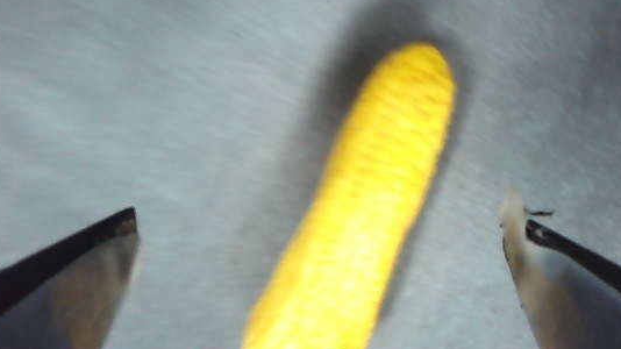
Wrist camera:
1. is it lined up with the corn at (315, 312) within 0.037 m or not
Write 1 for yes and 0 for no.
0
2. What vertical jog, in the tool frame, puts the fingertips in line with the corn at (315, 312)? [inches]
2 in down
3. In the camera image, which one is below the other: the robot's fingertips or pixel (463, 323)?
pixel (463, 323)
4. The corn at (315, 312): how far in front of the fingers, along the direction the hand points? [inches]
approx. 1 in
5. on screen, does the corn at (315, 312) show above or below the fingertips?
below
